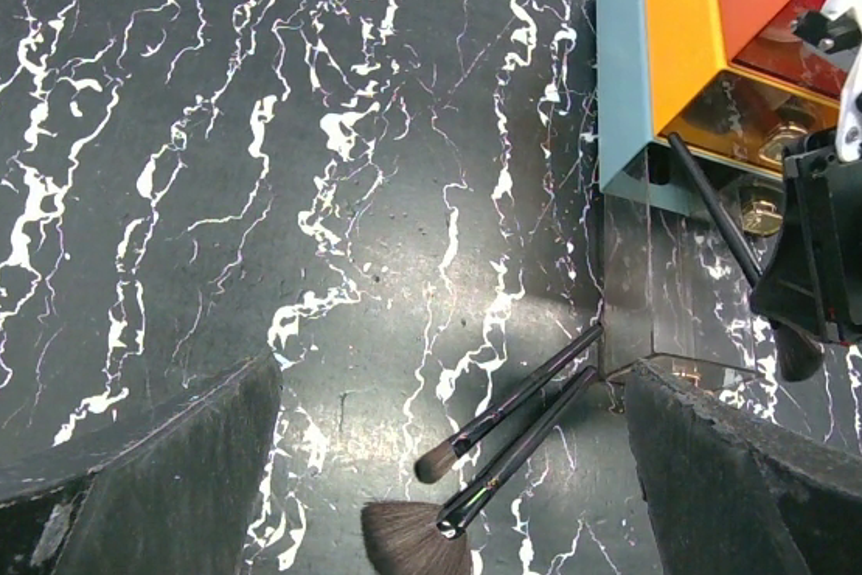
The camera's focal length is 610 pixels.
[request] Was the camera aimed too far right to have the small brush at x=800, y=355 centred?
[reply] no
[request] If a wiper moved rightward across the whole photo, which would it pass later, the small brush at x=800, y=355 or the black brush at x=417, y=547?
[reply] the small brush
